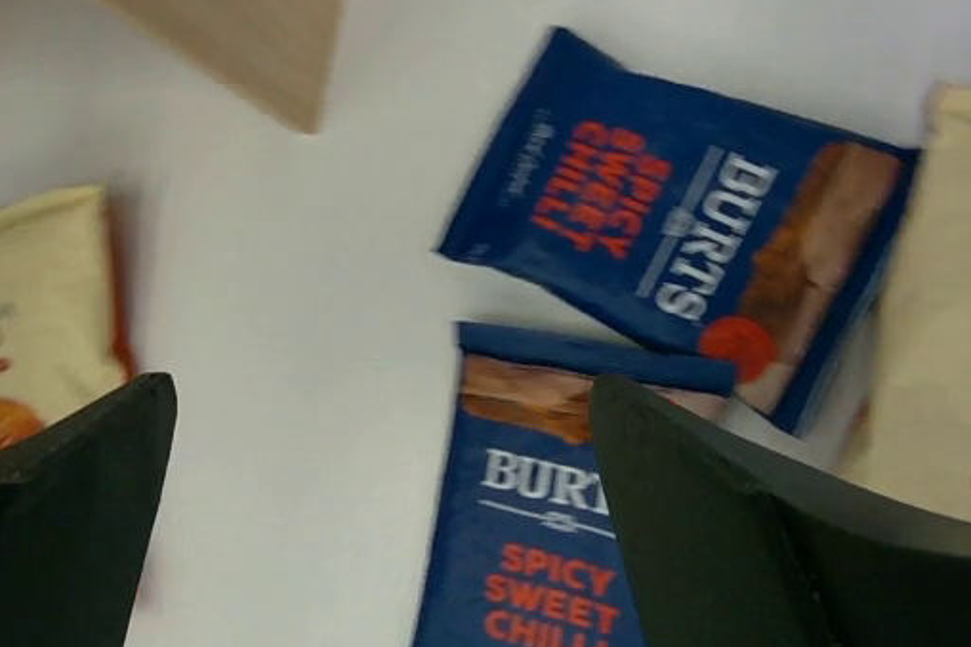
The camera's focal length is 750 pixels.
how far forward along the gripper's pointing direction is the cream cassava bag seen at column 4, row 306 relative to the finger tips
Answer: 22.3 centimeters
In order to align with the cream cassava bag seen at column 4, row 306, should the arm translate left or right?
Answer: Left
